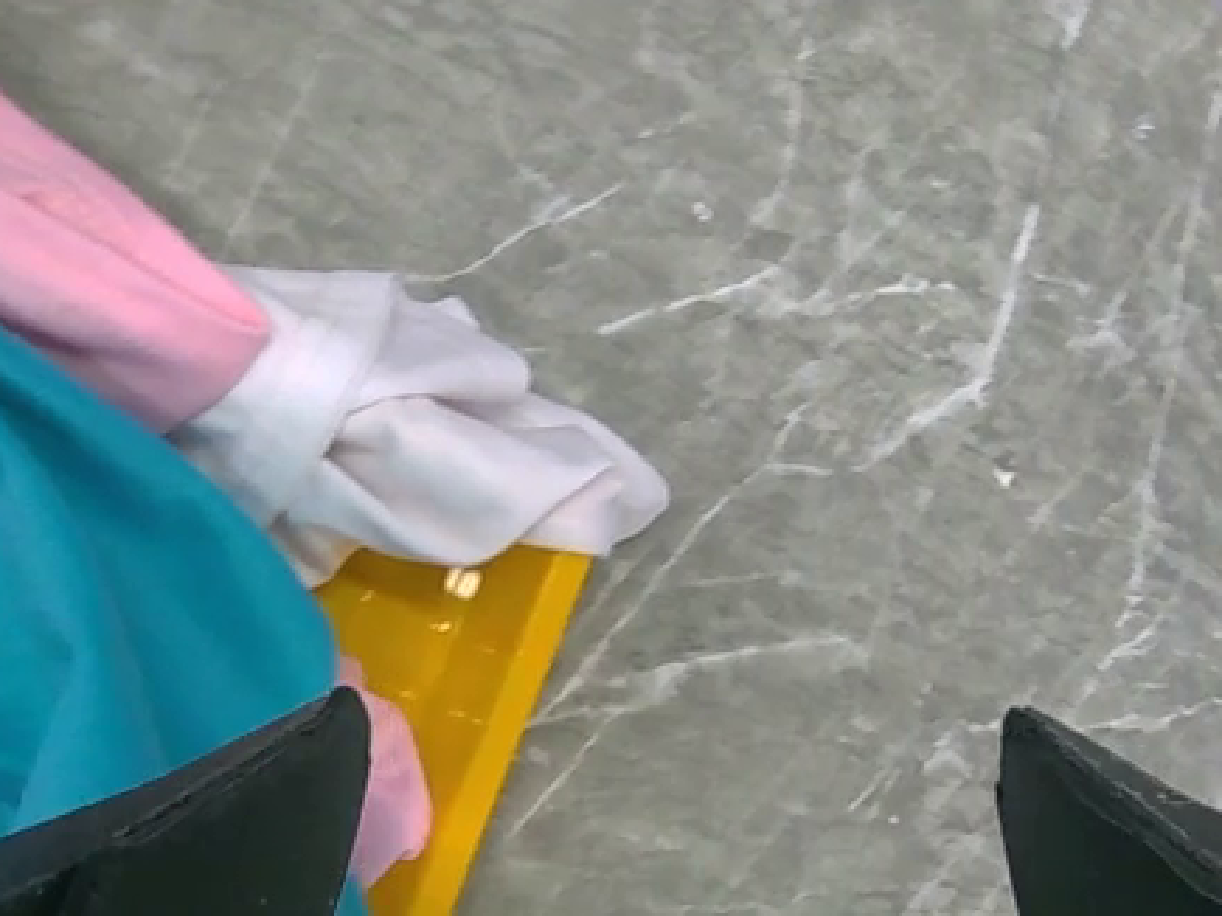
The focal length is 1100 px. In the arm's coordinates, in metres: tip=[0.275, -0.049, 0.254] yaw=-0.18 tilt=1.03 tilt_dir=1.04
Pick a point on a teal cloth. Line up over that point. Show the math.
Teal cloth: pixel (63, 619)
Where the gripper would land: (344, 684)
Gap right in the image ≈ -0.078 m
Gap up in the image ≈ 0.016 m
Image right, in the arm's axes = (cos(yaw), sin(yaw)) = (cos(-0.18), sin(-0.18)) = (0.984, -0.179)
Image up, in the arm's axes = (-sin(yaw), cos(yaw)) = (0.179, 0.984)
Move = gap right * image right + gap up * image up = -0.078 * (0.984, -0.179) + 0.016 * (0.179, 0.984) = (-0.074, 0.030) m
New position = tip + move = (0.275, -0.049) + (-0.074, 0.030) = (0.201, -0.019) m
Distance to move = sqrt((-0.074)^2 + 0.030^2) = 0.080 m
Lined up already (within 0.02 m)? 0.080 >= 0.02, so no
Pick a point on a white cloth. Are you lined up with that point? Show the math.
White cloth: pixel (386, 428)
Where the gripper would land: (344, 684)
Gap right in the image ≈ -0.004 m
Gap up in the image ≈ 0.072 m
Image right, in the arm's axes = (cos(yaw), sin(yaw)) = (cos(-0.18), sin(-0.18)) = (0.984, -0.179)
Image up, in the arm's axes = (-sin(yaw), cos(yaw)) = (0.179, 0.984)
Move = gap right * image right + gap up * image up = -0.004 * (0.984, -0.179) + 0.072 * (0.179, 0.984) = (0.009, 0.072) m
New position = tip + move = (0.275, -0.049) + (0.009, 0.072) = (0.284, 0.023) m
Distance to move = sqrt(0.009^2 + 0.072^2) = 0.073 m
Lined up (within 0.02 m)? 0.073 >= 0.02, so no
